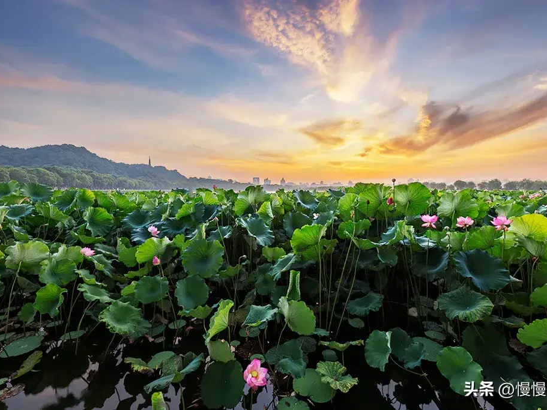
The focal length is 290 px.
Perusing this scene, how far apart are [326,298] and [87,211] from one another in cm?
195

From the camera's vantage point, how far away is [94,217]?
7.84 feet

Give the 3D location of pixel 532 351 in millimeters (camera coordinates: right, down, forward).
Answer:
(1279, 725, 1399)

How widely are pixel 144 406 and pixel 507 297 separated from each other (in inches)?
72.3

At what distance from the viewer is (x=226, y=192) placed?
2833 millimetres

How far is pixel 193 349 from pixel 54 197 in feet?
8.28

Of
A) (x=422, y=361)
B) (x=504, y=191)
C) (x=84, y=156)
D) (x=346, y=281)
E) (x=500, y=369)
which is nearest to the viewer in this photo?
(x=500, y=369)

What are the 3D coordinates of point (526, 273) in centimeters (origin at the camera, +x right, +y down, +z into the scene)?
(159, 43, 178)

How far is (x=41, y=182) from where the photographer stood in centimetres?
4971

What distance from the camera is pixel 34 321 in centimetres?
204

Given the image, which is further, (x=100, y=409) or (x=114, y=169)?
(x=114, y=169)

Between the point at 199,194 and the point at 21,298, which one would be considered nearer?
the point at 21,298

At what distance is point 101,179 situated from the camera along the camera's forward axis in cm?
6424

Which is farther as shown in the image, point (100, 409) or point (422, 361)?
point (422, 361)

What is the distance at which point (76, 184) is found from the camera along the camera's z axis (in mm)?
58569

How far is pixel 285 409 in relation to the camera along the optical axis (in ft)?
3.72

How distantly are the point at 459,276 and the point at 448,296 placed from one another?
0.40 metres

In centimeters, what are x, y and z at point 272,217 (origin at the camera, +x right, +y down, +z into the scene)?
(-1, 9, 196)

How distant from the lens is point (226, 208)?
2.43m

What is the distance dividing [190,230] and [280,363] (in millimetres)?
1425

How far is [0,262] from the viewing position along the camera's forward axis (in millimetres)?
1901

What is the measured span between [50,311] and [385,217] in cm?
203

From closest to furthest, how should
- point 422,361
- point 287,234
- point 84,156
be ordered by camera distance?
1. point 422,361
2. point 287,234
3. point 84,156
